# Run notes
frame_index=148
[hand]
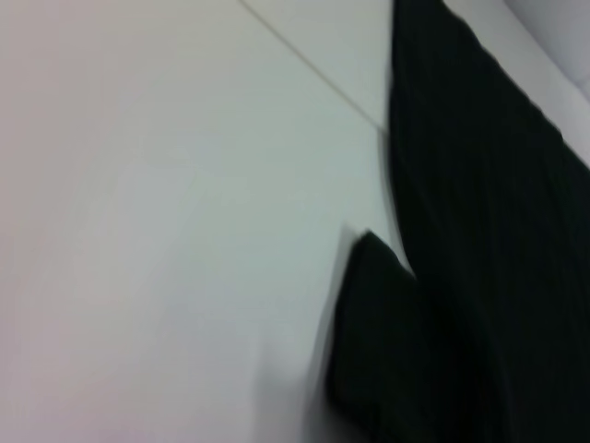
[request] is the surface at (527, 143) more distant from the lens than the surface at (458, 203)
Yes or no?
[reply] yes
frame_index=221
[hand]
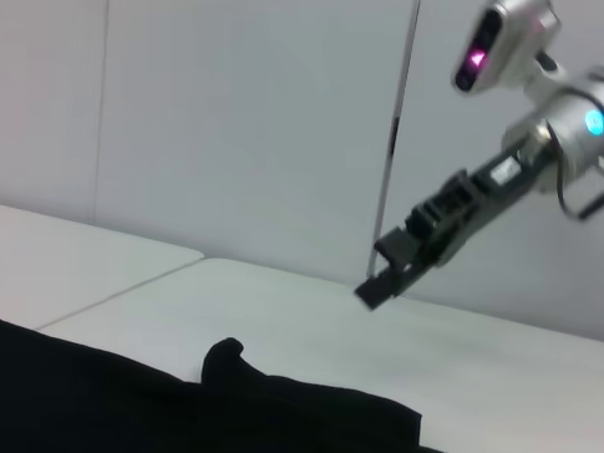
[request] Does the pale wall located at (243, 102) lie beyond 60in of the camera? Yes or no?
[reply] no
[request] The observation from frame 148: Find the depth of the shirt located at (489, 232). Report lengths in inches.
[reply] 16.0in
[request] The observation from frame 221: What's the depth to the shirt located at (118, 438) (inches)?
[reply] 17.9in
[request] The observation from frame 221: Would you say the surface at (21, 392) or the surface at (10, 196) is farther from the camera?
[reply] the surface at (10, 196)
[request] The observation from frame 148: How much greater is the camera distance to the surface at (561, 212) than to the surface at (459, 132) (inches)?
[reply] 3.7in
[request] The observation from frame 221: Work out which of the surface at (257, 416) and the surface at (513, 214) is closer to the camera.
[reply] the surface at (257, 416)
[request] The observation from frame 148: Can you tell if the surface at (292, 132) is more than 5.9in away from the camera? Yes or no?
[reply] yes
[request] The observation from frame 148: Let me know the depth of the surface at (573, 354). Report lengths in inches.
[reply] 16.2in
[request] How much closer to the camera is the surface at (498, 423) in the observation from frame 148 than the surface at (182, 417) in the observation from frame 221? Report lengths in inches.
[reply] 8.9in
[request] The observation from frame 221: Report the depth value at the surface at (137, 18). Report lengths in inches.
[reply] 35.9in
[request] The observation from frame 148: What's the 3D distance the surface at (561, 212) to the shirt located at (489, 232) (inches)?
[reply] 7.3in
